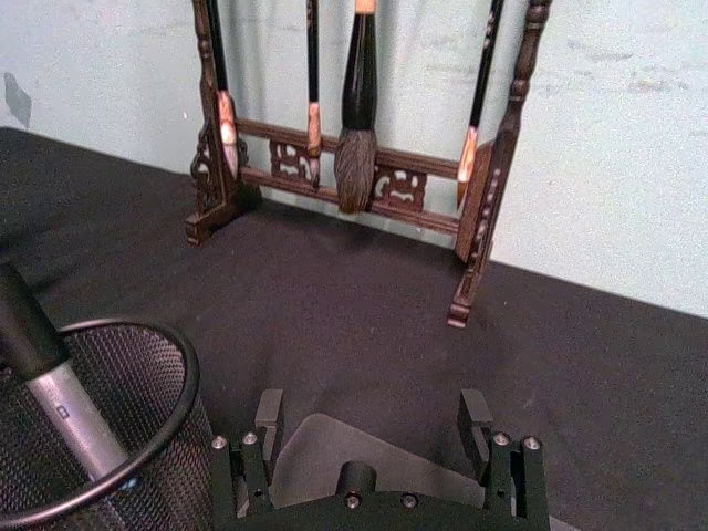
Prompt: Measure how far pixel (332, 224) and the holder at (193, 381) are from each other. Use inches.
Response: about 12in

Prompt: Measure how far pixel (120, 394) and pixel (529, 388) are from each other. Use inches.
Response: about 9in

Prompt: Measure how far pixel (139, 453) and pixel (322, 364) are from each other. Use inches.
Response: about 6in

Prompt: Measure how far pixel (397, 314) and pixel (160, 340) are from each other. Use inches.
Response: about 7in

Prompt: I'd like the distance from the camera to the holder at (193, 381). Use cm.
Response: about 16cm

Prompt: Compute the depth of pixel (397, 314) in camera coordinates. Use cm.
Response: about 33cm

